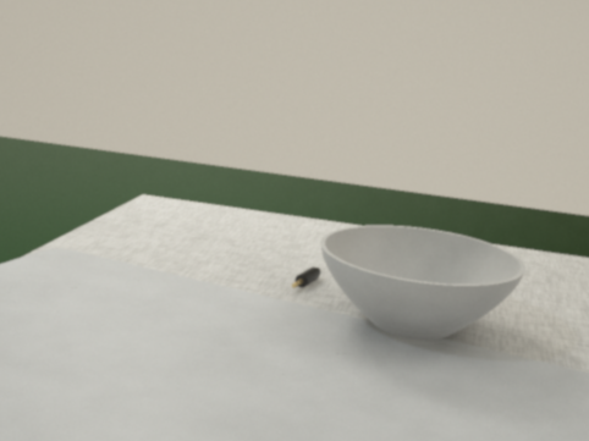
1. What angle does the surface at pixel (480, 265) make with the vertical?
About 32°
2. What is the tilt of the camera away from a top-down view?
About 76°
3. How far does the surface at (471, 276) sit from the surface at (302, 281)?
About 12.2 centimetres
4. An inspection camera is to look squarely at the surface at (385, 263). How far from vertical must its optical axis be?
About 51°
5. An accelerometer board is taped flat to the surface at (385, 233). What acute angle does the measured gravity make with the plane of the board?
About 18°
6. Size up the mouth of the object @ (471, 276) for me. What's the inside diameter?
About 12.9 centimetres
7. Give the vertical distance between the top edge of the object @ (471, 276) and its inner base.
About 4.6 centimetres
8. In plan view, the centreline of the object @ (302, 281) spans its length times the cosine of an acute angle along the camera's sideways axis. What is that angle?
About 66°
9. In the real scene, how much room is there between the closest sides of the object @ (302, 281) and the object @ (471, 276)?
About 4.2 centimetres
